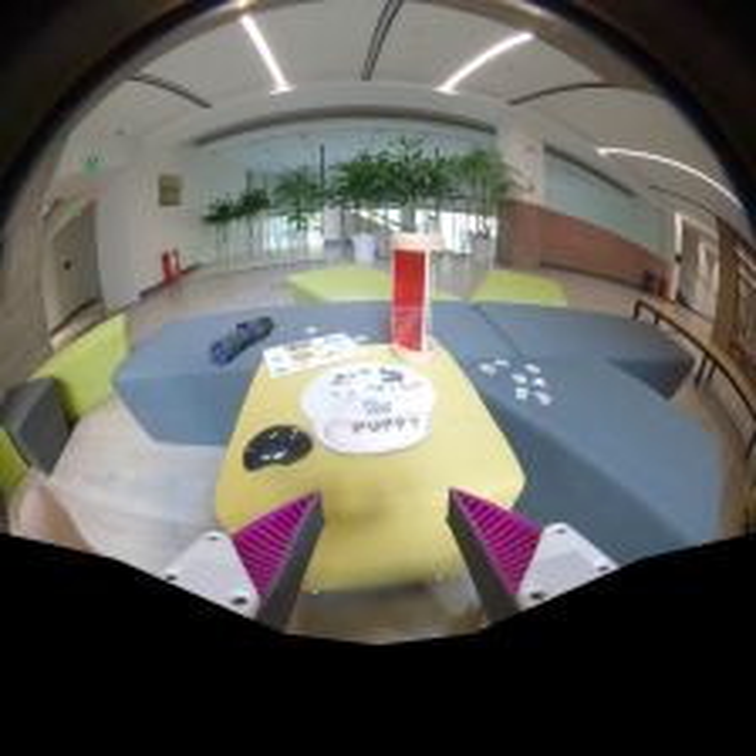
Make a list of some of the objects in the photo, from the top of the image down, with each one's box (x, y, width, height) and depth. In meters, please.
green potted plant: [456, 148, 64, 115]; 3.415 m
green potted plant: [327, 152, 65, 111]; 3.309 m
green potted plant: [273, 169, 51, 77]; 5.208 m
green potted plant: [233, 189, 37, 64]; 5.108 m
green potted plant: [202, 196, 34, 64]; 5.028 m
red fire extinguisher: [162, 250, 20, 34]; 3.991 m
lime green bench: [287, 267, 172, 37]; 1.339 m
lime green bench: [469, 270, 98, 37]; 1.405 m
white puppy placemat: [300, 361, 135, 95]; 0.473 m
black computer mouse: [243, 425, 71, 44]; 0.368 m

